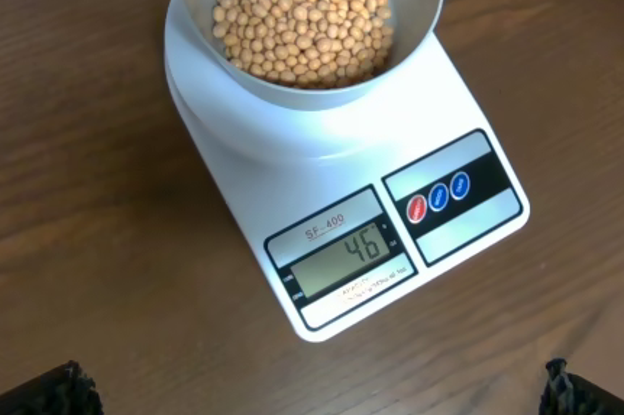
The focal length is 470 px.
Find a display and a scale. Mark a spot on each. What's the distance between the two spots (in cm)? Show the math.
Display: at (358, 249), depth ~ 25.4 cm
Scale: at (368, 184), depth ~ 25.7 cm
Gap in the image plane ~ 3.6 cm
Depth gap = 25.7 - 25.4 = 0.3 cm
Total distance = sqrt(gap in the image plane**2 + depth gap**2) = sqrt(3.6**2 + 0.3**2) = 3.6 cm
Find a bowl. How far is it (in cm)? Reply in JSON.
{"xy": [423, 3], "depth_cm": 22.2}
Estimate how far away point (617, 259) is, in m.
0.285
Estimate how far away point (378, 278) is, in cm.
25.4
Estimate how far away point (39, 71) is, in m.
0.274
